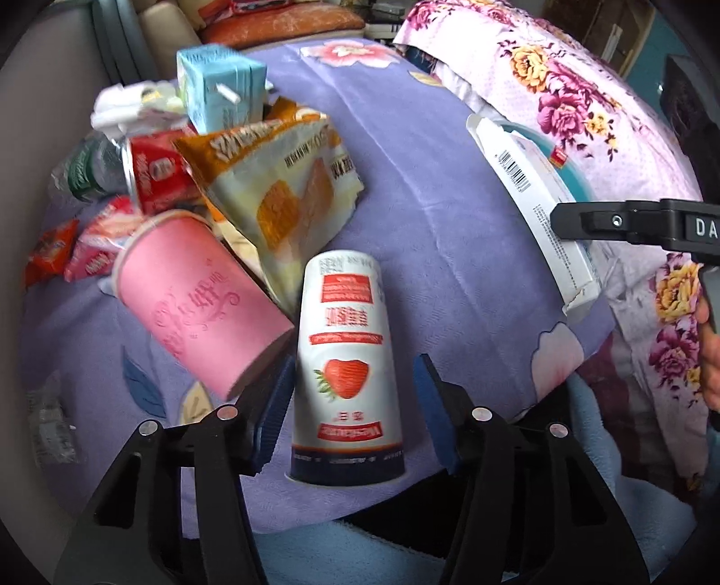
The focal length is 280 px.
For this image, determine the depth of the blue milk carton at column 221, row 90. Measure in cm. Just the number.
10.3
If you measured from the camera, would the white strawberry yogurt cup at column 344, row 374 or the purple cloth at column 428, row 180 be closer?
white strawberry yogurt cup
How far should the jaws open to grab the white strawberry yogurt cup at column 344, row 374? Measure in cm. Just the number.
4.3
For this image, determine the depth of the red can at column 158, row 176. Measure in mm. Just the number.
122
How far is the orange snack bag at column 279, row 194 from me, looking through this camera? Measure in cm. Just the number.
12.4
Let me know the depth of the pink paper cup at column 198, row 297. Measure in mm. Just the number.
108
